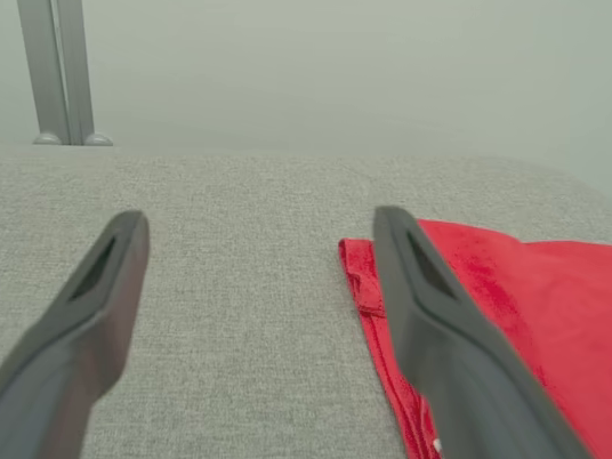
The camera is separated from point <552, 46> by 29.0 in.
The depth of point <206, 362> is 10.5 in.
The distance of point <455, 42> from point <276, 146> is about 10.4 in.
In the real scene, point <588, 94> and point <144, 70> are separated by 23.2 in, point to point.
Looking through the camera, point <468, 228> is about 13.1 in away.
